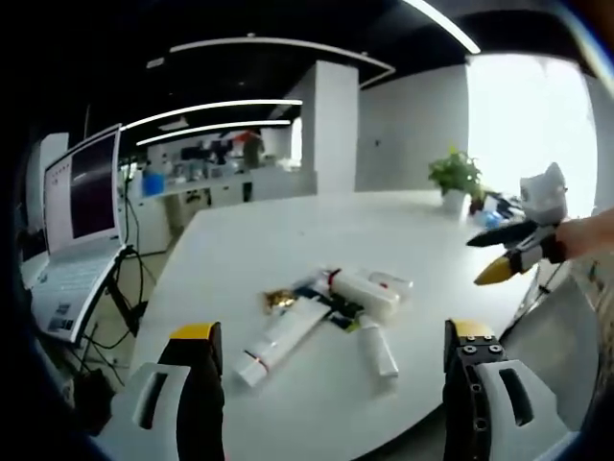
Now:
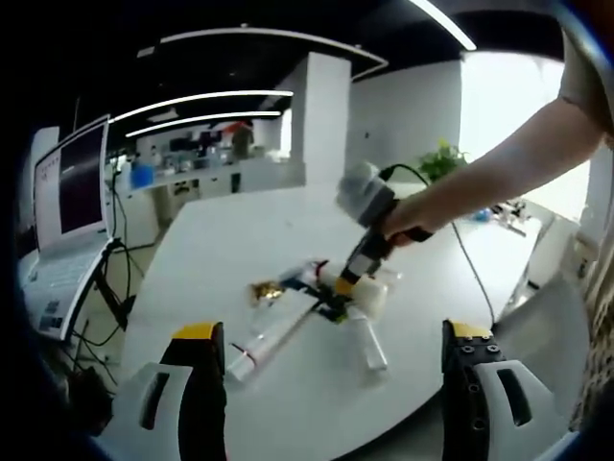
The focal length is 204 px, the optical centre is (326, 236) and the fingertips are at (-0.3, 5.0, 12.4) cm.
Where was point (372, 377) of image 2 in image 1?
[384, 384]
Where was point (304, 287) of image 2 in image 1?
[317, 296]
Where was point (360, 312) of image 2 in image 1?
[371, 321]
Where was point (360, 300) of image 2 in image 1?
[371, 308]
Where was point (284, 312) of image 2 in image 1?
[296, 320]
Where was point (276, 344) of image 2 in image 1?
[289, 351]
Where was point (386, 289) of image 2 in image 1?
[398, 297]
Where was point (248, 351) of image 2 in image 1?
[261, 357]
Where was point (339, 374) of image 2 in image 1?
[350, 380]
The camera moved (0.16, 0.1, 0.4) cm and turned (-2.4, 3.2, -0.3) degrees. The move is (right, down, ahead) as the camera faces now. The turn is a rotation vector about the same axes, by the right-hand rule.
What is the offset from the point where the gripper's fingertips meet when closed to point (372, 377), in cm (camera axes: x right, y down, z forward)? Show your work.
Same point in image 1: (384, 384)
Lens distortion: too large to triangulate
Depth: about 20.5 cm
Right of the camera: about 5.7 cm
Down from the camera: about 17.6 cm
Offset = (right, down, depth) - fingertips = (5.7, 17.6, 20.5) - (-0.3, 5.0, 12.4) = (6.0, 12.6, 8.1) cm
Would the fingertips close on that exact spot? no
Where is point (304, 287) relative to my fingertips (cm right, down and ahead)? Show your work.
Same point in image 1: (317, 296)
Lens distortion: small
Corrected for the turn = (317, 296) rotated by (2.4, -3.2, 0.3) degrees = (305, 287)
Parallax in x = 305 - 304 = 1 px, too small to triangulate
Depth: about 36.3 cm
Right of the camera: about -4.0 cm
Down from the camera: about 9.3 cm
Offset = (right, down, depth) - fingertips = (-4.0, 9.3, 36.3) - (-0.3, 5.0, 12.4) = (-3.7, 4.3, 23.9) cm
Would the fingertips close on that exact spot? no
